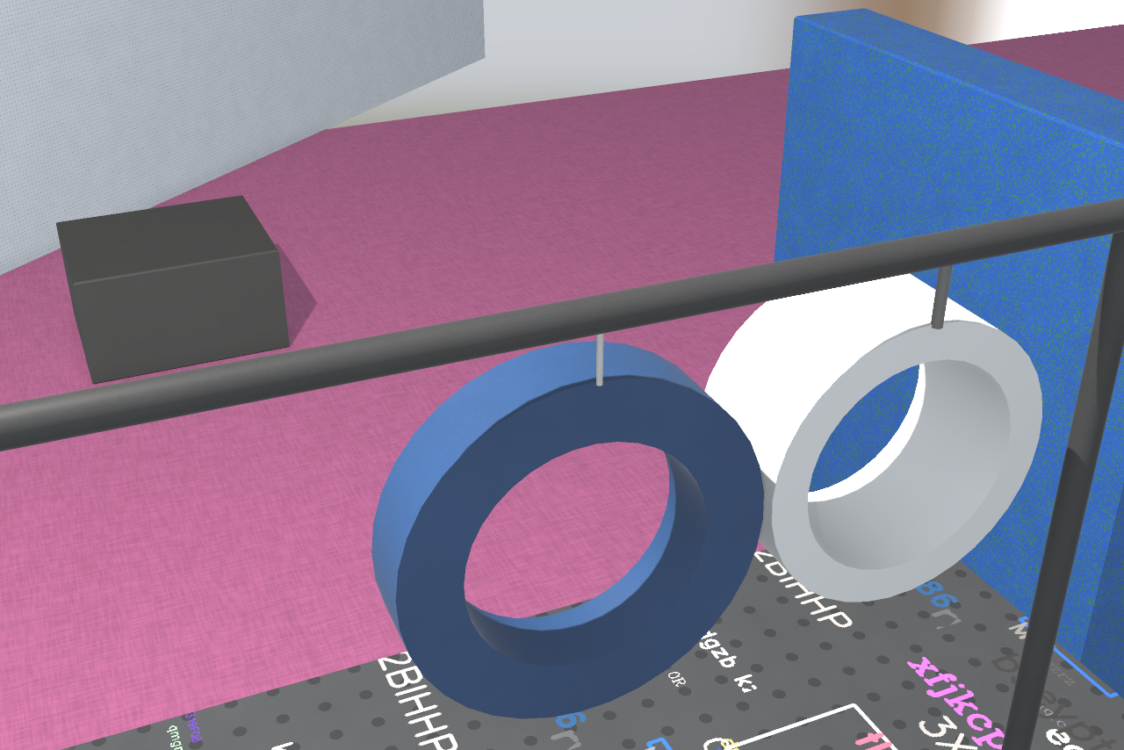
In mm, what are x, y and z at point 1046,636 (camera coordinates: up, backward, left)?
(-95, -472, -175)

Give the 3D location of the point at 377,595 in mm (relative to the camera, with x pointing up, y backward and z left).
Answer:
(-380, -2242, 318)

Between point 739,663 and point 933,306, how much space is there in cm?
33.1

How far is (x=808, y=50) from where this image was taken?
2.150 meters

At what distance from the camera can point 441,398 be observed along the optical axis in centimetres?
284.3

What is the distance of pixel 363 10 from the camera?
451.4 centimetres

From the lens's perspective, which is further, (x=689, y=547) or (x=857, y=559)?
(x=857, y=559)

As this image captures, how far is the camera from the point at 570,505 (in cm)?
248.1

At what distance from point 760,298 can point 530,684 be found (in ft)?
0.439

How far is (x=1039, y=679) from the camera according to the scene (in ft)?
1.581

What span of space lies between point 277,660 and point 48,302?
1.575 metres

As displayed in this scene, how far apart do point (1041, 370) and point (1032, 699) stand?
4.584 feet

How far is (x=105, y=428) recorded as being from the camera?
11.53 inches

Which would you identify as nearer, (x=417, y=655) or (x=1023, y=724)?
(x=417, y=655)

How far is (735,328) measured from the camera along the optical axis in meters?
3.141

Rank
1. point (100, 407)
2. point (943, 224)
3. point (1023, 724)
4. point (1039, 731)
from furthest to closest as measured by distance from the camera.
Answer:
point (943, 224) > point (1039, 731) > point (1023, 724) > point (100, 407)

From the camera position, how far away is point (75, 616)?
7.196 ft

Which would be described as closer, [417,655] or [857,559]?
[417,655]

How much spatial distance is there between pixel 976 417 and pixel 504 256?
3.114m

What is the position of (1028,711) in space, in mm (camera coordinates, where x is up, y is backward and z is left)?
(-126, -490, -175)

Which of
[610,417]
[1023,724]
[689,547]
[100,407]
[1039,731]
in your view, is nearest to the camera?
[100,407]

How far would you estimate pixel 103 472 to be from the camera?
2583mm

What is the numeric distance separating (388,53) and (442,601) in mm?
4550
